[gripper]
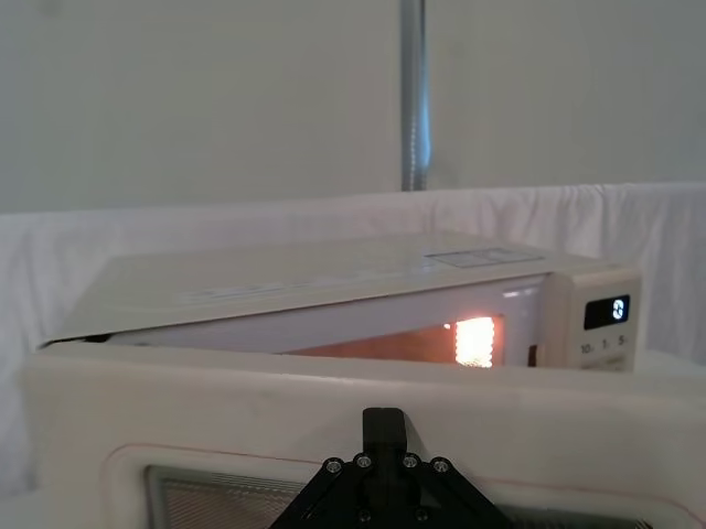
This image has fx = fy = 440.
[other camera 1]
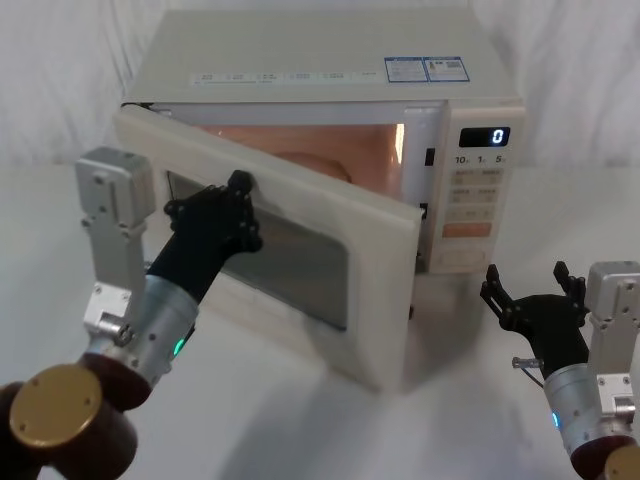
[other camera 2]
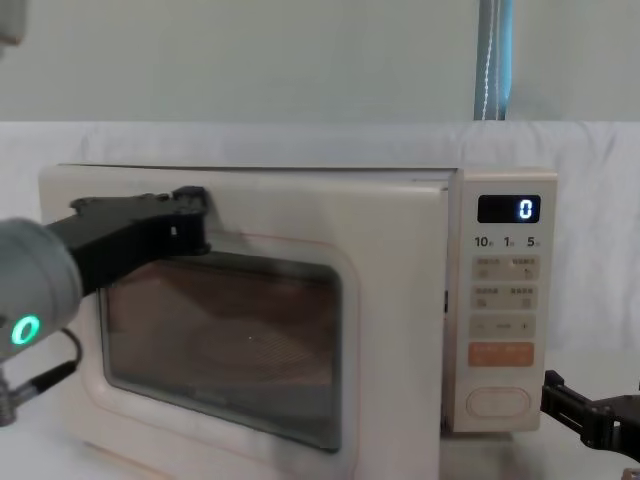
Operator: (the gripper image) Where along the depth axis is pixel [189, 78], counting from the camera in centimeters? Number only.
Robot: 75.8
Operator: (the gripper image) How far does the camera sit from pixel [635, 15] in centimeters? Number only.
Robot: 103.6
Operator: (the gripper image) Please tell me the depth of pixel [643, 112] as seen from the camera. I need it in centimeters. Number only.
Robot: 111.0
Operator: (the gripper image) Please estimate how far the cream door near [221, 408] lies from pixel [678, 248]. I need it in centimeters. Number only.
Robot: 101.7
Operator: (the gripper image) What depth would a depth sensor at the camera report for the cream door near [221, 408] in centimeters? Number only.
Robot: 18.6
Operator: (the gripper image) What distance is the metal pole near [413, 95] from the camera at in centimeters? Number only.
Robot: 89.5
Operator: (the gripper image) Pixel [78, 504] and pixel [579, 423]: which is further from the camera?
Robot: pixel [78, 504]
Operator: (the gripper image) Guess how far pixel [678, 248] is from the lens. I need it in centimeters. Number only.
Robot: 89.4
